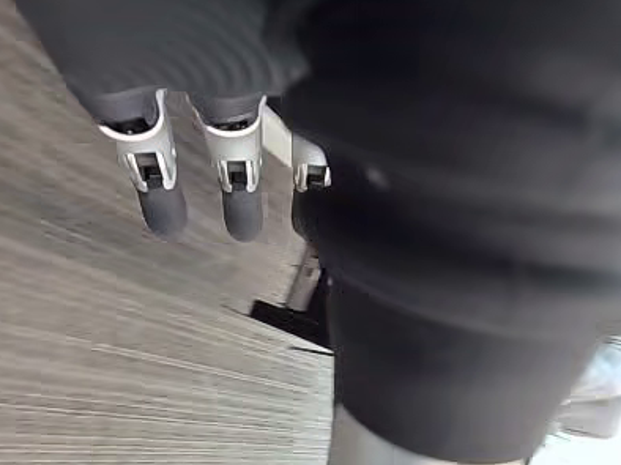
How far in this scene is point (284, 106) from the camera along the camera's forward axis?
0.252 feet

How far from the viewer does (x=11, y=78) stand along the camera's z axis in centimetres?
62.0

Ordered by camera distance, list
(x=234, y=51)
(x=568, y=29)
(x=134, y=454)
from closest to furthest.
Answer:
1. (x=568, y=29)
2. (x=234, y=51)
3. (x=134, y=454)

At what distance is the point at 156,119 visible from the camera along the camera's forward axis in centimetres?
13.3

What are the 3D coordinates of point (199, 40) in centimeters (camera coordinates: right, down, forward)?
(-1.8, -3.1, 8.4)

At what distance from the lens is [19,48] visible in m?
0.622

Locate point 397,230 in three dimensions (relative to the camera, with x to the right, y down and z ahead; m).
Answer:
(0.012, 0.000, 0.064)

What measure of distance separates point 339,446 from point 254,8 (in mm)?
71

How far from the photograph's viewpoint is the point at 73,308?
2.356 feet

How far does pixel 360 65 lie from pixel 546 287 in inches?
1.46

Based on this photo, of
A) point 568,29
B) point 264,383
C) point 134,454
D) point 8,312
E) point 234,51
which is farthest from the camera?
point 264,383

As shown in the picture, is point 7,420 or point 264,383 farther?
point 264,383

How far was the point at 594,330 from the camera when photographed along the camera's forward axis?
6.4 centimetres

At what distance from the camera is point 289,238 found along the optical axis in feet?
3.482

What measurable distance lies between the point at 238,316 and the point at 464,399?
946mm

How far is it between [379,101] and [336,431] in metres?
0.054

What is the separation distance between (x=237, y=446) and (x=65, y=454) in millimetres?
396

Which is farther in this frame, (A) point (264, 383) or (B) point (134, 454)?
(A) point (264, 383)

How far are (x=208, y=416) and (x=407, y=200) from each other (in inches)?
39.69

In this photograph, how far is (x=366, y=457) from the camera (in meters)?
0.073

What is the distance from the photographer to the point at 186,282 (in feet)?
2.845

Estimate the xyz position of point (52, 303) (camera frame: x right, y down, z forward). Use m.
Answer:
(-0.366, 0.103, 0.694)

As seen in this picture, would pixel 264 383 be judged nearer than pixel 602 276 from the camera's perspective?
No
